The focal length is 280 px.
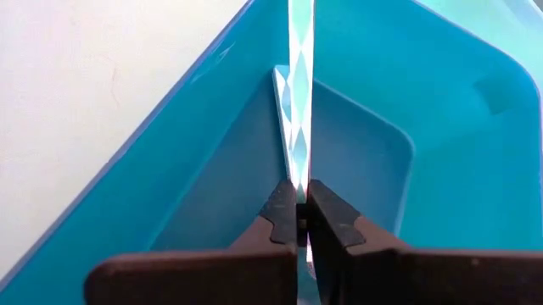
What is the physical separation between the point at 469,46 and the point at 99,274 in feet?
0.569

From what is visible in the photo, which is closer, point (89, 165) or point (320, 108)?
point (89, 165)

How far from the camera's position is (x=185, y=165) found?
12.7cm

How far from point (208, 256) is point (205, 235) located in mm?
99

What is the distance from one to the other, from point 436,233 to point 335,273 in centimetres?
9.2

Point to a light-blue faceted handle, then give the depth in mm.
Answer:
(299, 101), 106 mm

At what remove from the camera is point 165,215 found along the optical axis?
127 mm

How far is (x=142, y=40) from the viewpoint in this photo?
165 millimetres

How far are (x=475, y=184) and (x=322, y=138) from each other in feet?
0.261

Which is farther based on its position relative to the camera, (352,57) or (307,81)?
(352,57)

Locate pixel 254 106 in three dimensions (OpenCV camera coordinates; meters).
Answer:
(-0.010, -0.028, 0.164)

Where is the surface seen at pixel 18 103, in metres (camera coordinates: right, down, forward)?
(-0.122, -0.024, 0.132)

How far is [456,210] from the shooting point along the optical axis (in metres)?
0.129

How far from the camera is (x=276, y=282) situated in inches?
1.39

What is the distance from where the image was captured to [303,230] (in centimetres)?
9.4

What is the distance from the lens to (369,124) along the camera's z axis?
0.184 metres

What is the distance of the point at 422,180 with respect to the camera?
16.3 centimetres

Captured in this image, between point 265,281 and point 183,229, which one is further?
point 183,229
